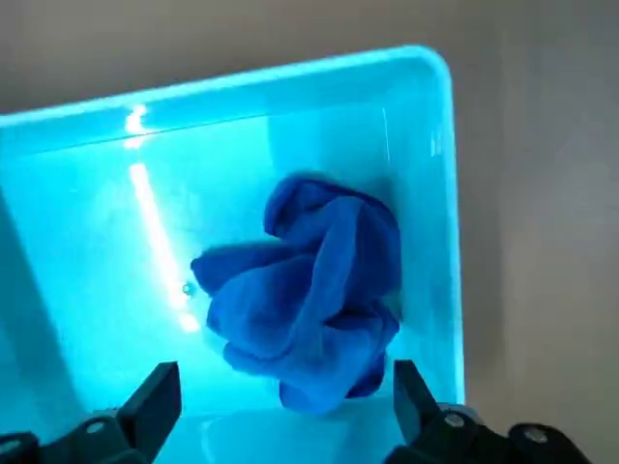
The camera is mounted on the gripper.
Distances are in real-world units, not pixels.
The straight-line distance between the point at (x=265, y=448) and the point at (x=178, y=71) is twenty-six centimetres.
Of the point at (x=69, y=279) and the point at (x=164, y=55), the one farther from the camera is the point at (x=69, y=279).
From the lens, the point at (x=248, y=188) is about twenty-five centimetres away.
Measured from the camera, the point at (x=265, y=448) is twenty-seven centimetres away.
